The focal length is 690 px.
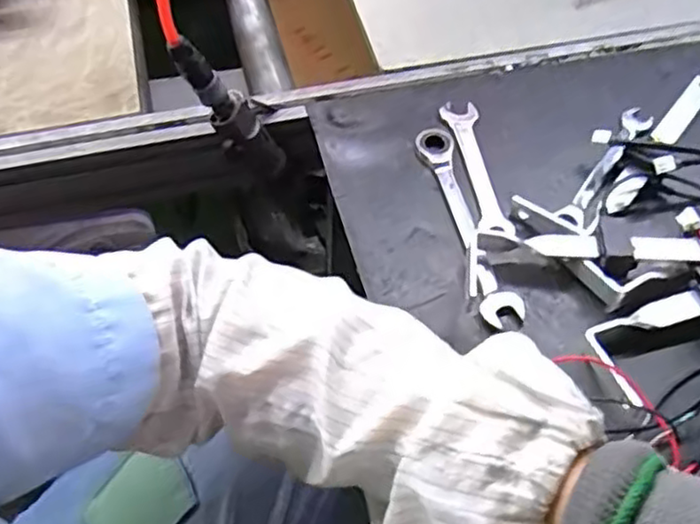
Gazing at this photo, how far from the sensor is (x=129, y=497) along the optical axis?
433 mm

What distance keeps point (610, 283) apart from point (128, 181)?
45.2cm

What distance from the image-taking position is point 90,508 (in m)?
0.434

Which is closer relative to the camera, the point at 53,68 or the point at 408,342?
the point at 408,342

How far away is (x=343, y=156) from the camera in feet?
2.009

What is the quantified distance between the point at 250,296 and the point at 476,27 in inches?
21.25

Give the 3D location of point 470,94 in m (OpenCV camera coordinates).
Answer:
(0.115, -0.159, 0.650)

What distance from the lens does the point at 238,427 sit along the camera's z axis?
0.989 feet

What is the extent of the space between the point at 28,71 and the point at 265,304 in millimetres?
512

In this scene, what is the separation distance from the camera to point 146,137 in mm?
637

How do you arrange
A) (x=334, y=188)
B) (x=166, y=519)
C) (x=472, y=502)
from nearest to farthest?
(x=472, y=502) < (x=166, y=519) < (x=334, y=188)

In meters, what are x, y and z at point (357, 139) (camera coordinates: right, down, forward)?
(0.007, -0.112, 0.625)

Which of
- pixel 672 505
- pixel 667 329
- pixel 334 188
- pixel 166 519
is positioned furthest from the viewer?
pixel 334 188

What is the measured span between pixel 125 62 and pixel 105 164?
0.111 metres

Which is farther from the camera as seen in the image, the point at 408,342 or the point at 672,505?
the point at 408,342

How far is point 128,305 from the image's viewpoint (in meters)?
0.285

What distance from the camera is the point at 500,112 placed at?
2.095 feet

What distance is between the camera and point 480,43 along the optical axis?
0.737 m

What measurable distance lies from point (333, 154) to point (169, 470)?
0.308m

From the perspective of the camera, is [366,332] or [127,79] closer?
[366,332]

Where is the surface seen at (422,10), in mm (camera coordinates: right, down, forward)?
(77, -270, 736)

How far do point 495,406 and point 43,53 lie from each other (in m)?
0.636

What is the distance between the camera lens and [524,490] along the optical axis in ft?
0.722
